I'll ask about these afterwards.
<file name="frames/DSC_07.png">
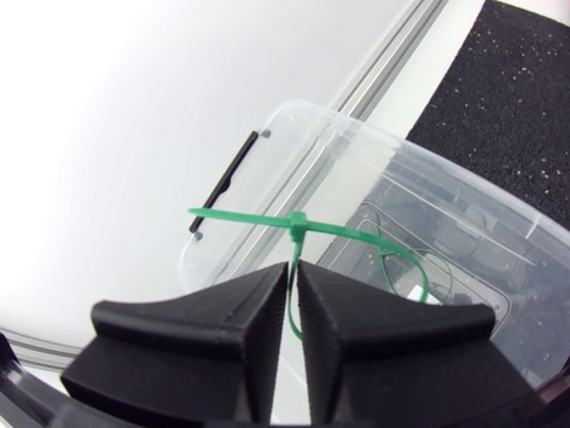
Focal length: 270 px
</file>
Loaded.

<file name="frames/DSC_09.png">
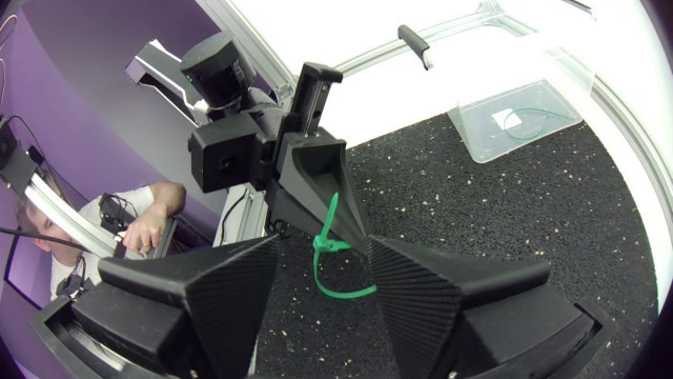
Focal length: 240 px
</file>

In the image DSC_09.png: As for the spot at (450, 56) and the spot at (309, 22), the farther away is the spot at (309, 22).
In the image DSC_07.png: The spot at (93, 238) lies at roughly 29.1 cm from the camera.
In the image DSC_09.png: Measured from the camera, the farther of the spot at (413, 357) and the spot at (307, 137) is the spot at (307, 137).
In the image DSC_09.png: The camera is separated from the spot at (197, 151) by 15.1 cm.
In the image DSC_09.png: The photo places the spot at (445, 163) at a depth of 32.0 cm.
